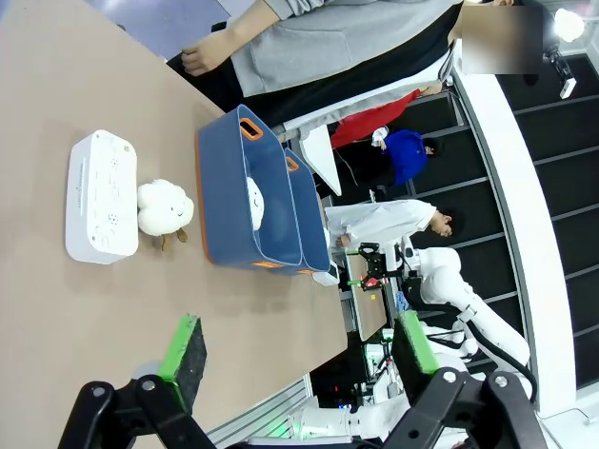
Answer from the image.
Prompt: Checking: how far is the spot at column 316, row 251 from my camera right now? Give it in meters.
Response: 0.87 m.

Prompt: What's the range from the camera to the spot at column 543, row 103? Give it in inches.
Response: 156 in.

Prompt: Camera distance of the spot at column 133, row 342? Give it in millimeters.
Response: 353 mm.

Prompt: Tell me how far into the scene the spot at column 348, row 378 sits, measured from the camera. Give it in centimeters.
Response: 201 cm.

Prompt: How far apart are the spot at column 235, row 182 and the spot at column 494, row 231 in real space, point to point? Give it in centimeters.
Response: 474 cm.

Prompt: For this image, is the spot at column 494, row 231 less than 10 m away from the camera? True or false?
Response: True.

